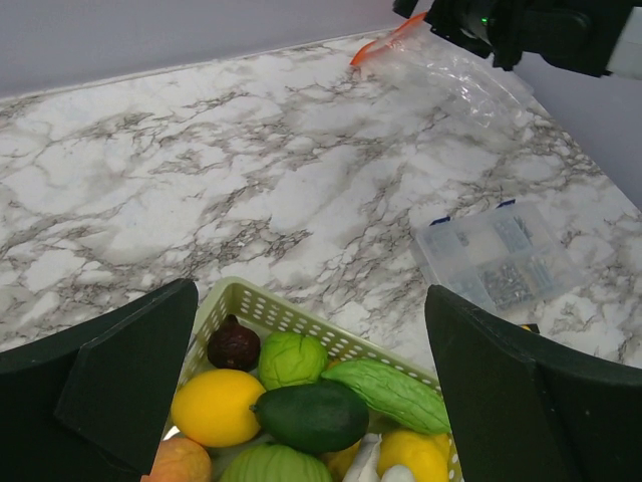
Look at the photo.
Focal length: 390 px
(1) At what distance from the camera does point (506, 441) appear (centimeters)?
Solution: 8.2 centimeters
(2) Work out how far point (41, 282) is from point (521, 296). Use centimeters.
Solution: 57.8 centimeters
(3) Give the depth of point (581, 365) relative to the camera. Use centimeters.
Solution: 7.5 centimeters
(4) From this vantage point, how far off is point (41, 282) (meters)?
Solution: 0.409 meters
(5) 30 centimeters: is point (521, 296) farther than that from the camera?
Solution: yes
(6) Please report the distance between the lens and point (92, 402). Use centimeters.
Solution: 8.4 centimeters
